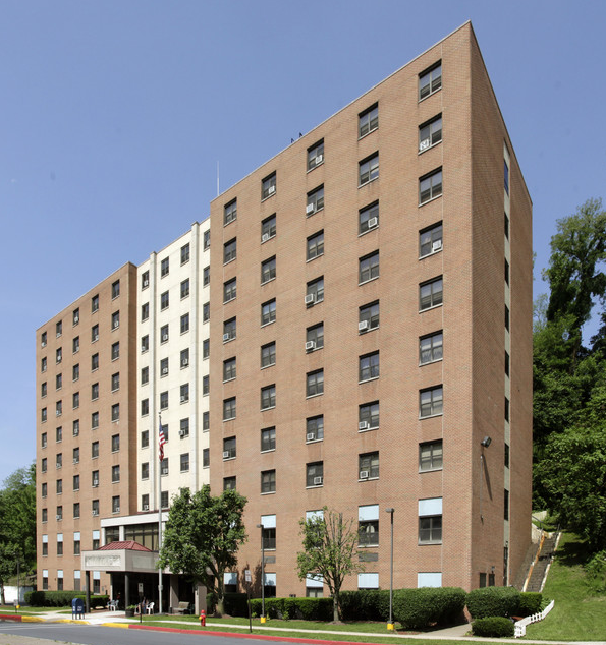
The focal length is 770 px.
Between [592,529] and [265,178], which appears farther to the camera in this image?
[265,178]

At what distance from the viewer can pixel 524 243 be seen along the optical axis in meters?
53.0

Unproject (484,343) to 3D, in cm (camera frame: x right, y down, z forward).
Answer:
(931, 107, 3977)

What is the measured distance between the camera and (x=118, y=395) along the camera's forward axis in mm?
66918

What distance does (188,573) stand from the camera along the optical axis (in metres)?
45.4

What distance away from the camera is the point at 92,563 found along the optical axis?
54794mm

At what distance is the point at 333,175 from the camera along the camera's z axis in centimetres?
4671

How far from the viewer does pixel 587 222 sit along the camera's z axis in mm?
72375

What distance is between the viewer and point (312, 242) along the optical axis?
156ft

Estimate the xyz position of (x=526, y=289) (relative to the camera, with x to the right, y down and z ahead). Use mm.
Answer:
(15323, -2282, 53191)

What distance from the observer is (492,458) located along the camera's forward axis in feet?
132

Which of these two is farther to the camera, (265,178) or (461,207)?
(265,178)

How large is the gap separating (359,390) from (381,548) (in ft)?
27.5

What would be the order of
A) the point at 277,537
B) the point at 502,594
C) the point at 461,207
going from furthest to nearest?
1. the point at 277,537
2. the point at 461,207
3. the point at 502,594

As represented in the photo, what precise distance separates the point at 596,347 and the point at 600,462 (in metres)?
32.4

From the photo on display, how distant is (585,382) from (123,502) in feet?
131

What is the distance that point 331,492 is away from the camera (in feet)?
140

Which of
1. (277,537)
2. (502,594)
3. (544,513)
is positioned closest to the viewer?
(502,594)

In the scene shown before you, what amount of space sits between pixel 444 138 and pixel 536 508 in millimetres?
33185

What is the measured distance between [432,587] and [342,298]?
54.7 feet

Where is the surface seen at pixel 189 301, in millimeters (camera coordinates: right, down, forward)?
(-8890, -1644, 60268)

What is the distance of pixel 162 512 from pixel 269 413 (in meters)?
12.4

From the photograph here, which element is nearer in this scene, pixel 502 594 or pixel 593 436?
pixel 502 594
